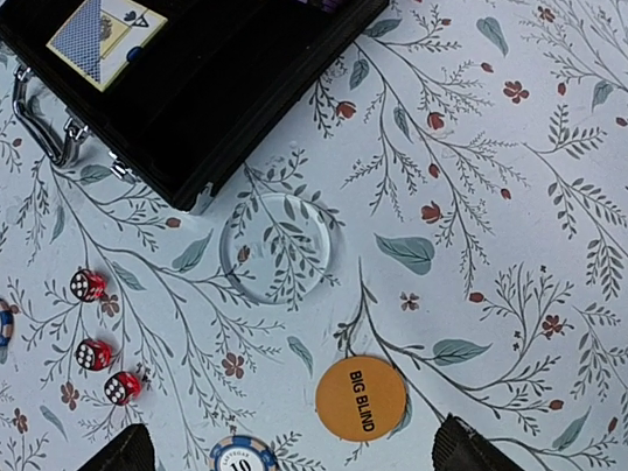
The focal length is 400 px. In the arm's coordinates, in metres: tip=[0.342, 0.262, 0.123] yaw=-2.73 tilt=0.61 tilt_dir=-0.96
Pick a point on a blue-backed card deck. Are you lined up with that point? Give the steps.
Blue-backed card deck: at (104, 35)
Going straight down, the gripper lands at: (323, 373)
Gap right in the image ≈ -0.139 m
Gap up in the image ≈ 0.218 m
Image right, in the arm's axes = (cos(yaw), sin(yaw)) = (cos(-2.73), sin(-2.73)) = (-0.916, -0.400)
Image up, in the arm's axes = (-sin(yaw), cos(yaw)) = (0.400, -0.916)
Move = gap right × image right + gap up × image up = -0.139 × (-0.916, -0.400) + 0.218 × (0.400, -0.916) = (0.215, -0.144) m
Goal = tip + move = (0.342, 0.262) + (0.215, -0.144) = (0.557, 0.118) m
Length of the move = √(0.215² + (-0.144)²) = 0.259 m
Lined up (within 0.02 m)? 0.259 ≥ 0.02, so no
